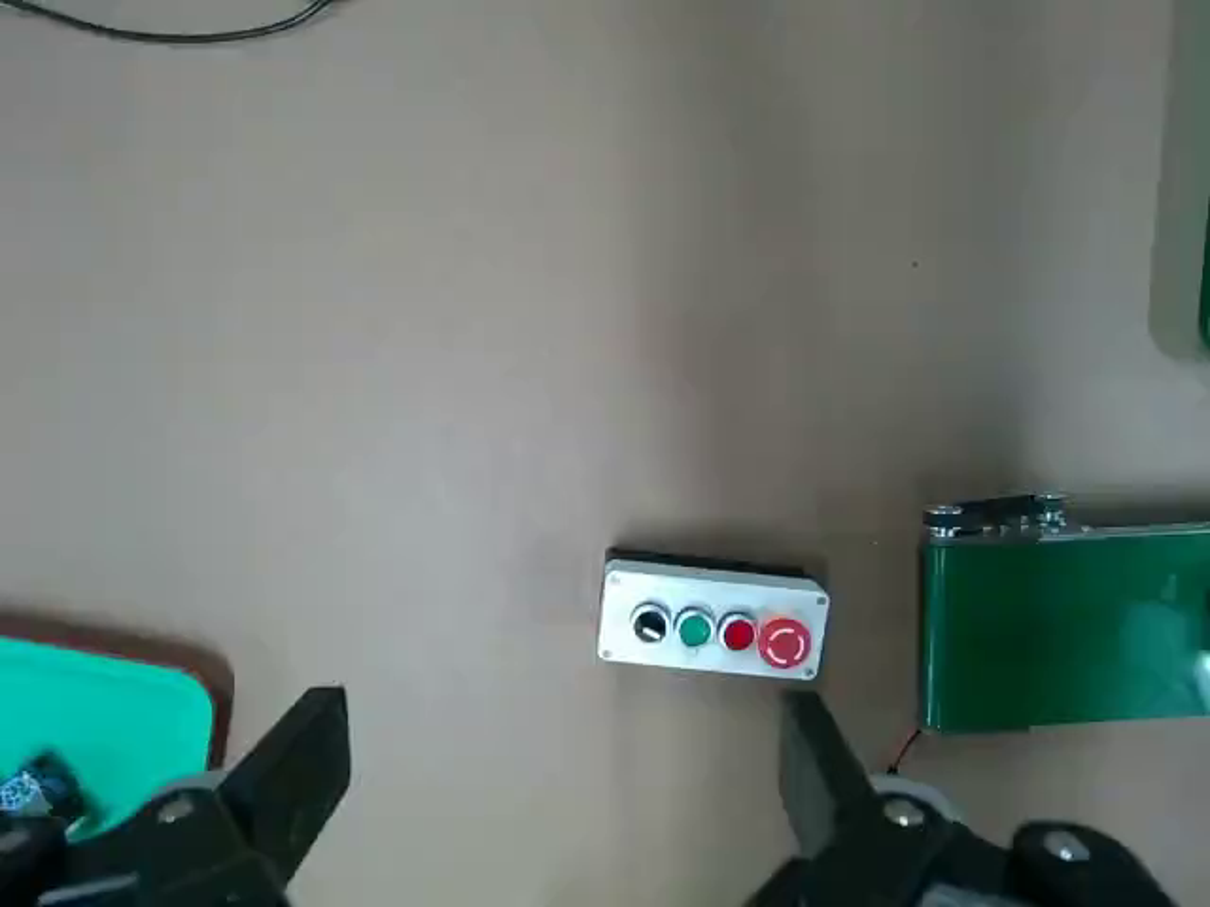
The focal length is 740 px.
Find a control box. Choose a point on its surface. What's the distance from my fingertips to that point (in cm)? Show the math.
Where the fingertips would meet: at (569, 702), depth ≈ 15.6 cm
Control box: at (713, 613), depth ≈ 55.2 cm
Ahead = object depth - fingertip depth = 55.2 - 15.6 = 39.6 cm
Right of the fingertips ≈ 8.8 cm
Down from the fingertips ≈ 6.2 cm
Straight-line distance = √(ahead² + right² + down²) = √(39.6² + 8.8² + 6.2²) = 41.0 cm
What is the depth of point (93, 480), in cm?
59.4
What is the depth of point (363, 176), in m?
0.566
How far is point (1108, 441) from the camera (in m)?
0.610
